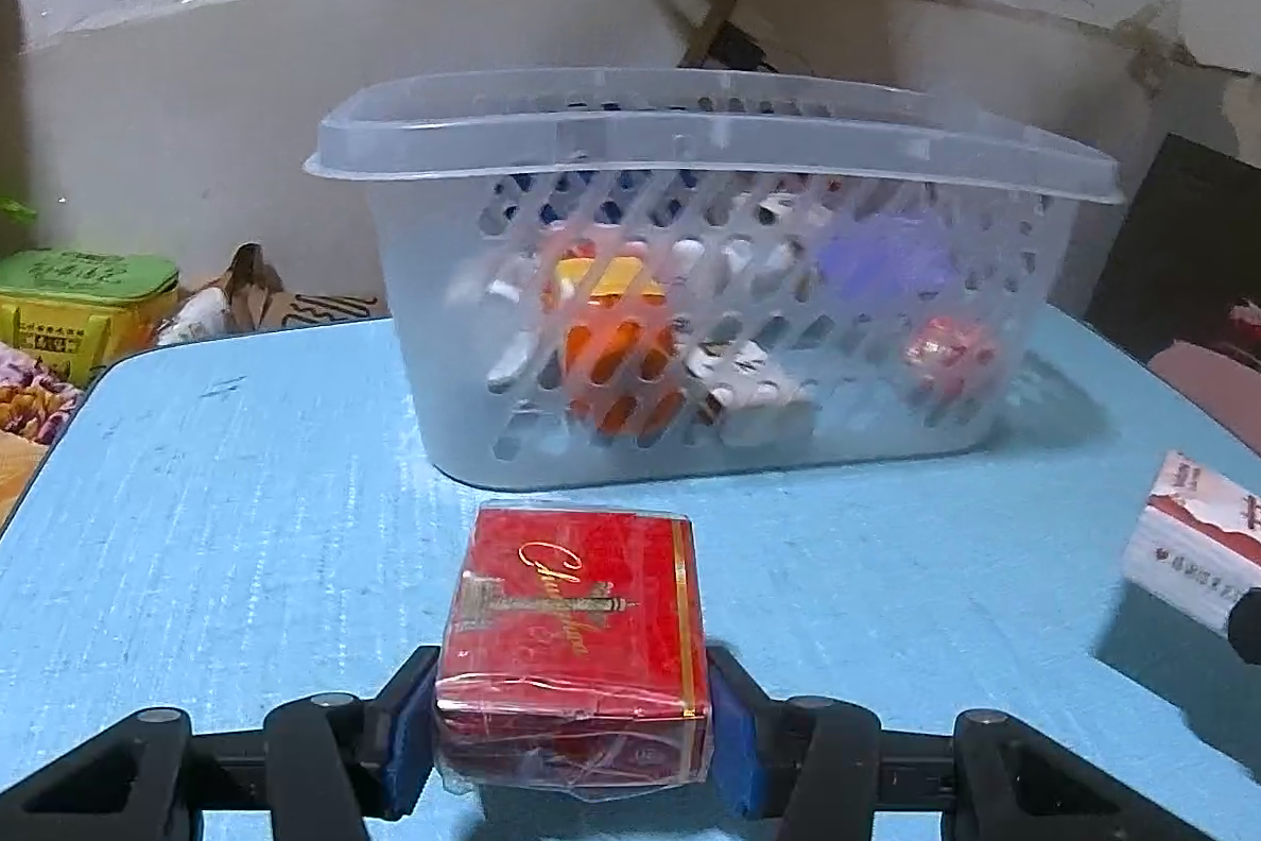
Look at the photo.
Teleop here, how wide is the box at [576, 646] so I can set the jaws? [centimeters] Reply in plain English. The box at [576, 646] measures 4.6 cm across.
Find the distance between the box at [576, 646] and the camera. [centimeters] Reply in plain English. Measured from the camera, the box at [576, 646] is 13.6 cm away.
